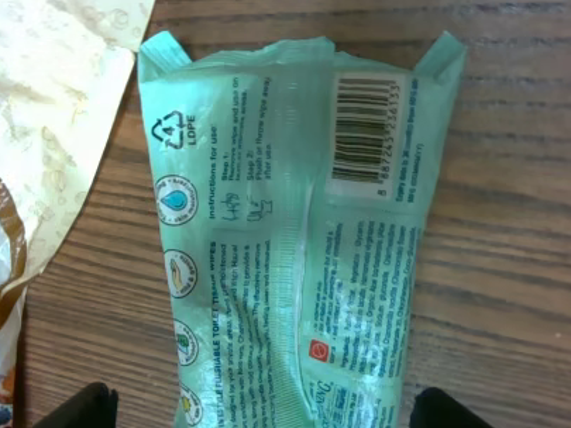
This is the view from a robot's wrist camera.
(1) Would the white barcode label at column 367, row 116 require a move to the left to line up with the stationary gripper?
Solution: yes
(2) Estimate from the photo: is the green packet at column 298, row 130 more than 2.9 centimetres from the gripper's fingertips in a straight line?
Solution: yes
